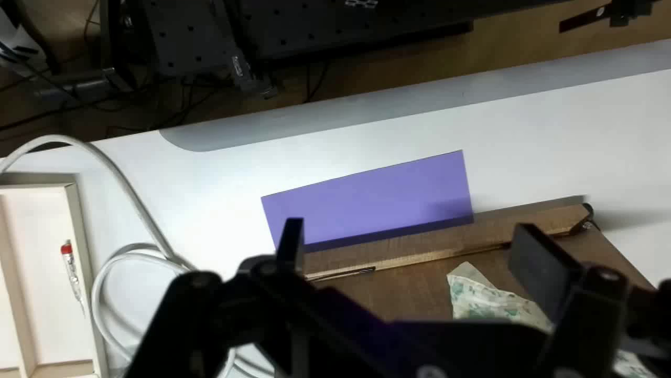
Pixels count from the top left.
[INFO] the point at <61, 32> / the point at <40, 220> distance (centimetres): 105.2
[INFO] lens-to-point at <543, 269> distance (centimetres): 13.4
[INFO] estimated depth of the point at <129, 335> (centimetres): 51.7
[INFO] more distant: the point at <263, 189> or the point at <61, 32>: point at <61, 32>
